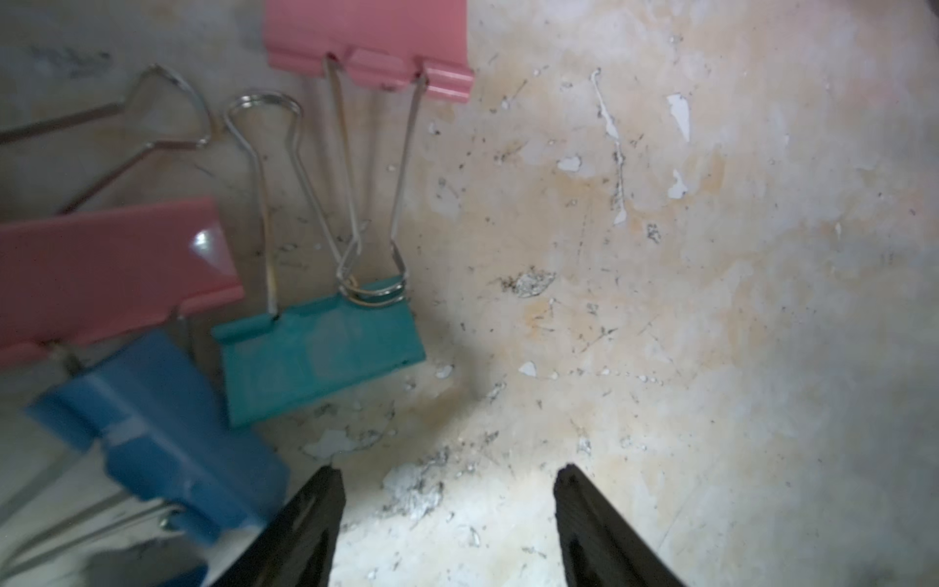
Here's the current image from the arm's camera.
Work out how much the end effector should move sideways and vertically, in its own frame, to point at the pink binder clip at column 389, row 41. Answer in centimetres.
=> The alignment correction needed for the pink binder clip at column 389, row 41 in the gripper's frame is 1.7 cm left and 10.4 cm up.
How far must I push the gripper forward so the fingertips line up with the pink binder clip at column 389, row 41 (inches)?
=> Roughly 1.6 in.
